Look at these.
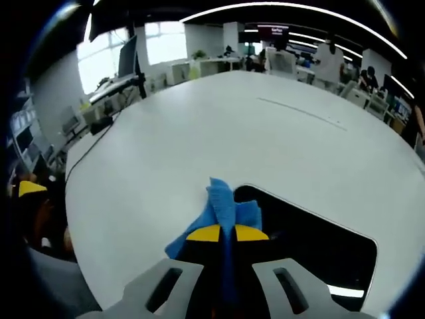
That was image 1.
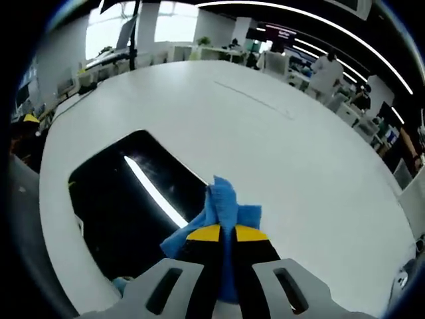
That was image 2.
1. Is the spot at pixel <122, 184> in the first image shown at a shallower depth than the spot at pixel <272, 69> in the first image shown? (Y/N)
Y
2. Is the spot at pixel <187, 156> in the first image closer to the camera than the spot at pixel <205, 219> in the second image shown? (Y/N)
N
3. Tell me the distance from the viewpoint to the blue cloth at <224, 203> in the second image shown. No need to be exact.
Roughly 12 cm
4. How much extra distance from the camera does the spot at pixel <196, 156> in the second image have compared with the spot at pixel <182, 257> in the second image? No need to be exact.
Roughly 13 cm
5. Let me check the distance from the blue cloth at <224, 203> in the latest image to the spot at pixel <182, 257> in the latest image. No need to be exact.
Roughly 7 cm
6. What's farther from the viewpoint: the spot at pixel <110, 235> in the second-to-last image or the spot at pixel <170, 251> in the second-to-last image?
The spot at pixel <110, 235> in the second-to-last image
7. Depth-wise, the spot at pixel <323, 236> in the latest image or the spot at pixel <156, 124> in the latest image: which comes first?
The spot at pixel <323, 236> in the latest image
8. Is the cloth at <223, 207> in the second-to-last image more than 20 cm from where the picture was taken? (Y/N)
N
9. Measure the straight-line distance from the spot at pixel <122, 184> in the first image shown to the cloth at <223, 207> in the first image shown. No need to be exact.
Roughly 17 cm
